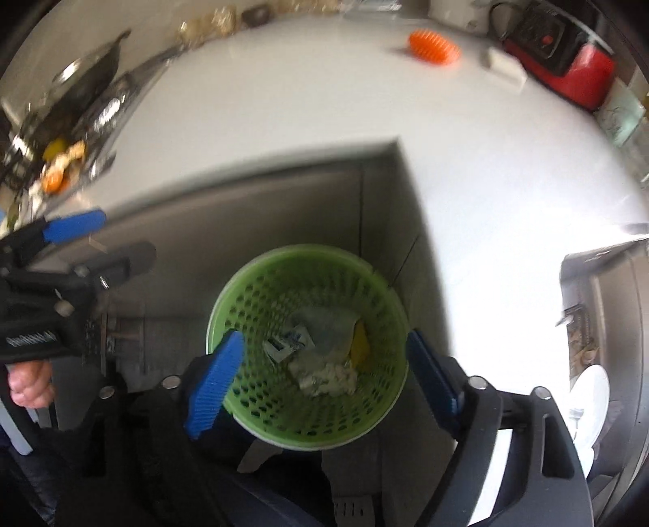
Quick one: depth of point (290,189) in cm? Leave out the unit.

26.2

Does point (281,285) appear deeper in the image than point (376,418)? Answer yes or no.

yes

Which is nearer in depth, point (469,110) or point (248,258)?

point (469,110)

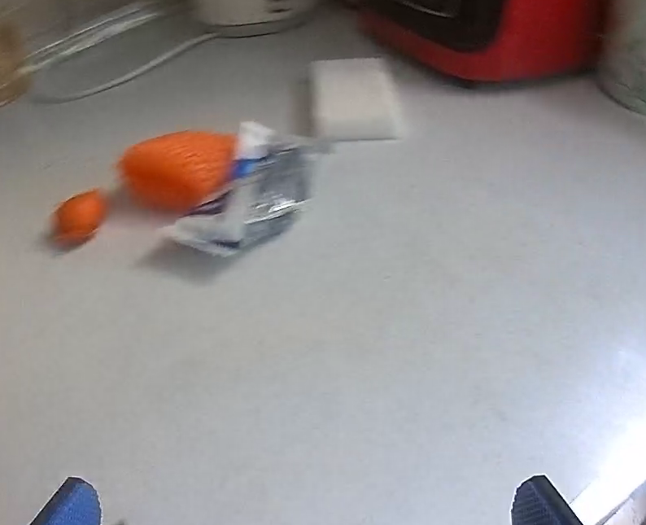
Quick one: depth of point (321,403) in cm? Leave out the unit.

22.7

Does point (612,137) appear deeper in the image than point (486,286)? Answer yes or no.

yes

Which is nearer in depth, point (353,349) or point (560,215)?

point (353,349)

